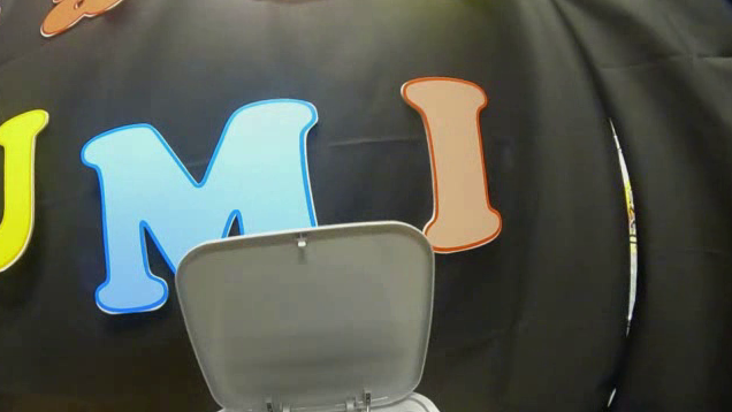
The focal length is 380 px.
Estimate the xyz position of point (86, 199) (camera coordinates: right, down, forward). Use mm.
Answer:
(-393, -27, 417)

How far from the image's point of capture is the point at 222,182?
44.4cm

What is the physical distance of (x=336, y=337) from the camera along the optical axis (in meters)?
0.224

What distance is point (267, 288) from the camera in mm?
210

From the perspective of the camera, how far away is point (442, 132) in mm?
513

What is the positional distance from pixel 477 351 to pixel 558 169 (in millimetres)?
360

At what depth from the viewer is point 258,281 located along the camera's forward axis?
0.685 ft

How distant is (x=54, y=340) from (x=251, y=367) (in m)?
0.465

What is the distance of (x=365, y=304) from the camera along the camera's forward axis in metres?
0.224

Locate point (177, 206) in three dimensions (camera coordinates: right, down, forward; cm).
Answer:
(-24.1, -0.5, 43.3)

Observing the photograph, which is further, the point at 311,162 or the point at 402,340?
the point at 311,162

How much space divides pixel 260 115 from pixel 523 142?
397 mm

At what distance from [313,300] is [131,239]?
34.8cm

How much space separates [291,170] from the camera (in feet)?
1.517

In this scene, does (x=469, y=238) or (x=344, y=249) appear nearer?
(x=344, y=249)

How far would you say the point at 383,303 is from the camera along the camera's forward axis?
0.227 meters

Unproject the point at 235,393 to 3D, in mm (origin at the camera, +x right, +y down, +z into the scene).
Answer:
(-88, 150, 216)

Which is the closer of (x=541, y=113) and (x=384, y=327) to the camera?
(x=384, y=327)

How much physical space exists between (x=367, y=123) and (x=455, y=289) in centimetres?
29.3

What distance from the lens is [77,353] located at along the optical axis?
1.314ft

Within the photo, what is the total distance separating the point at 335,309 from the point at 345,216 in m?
0.267
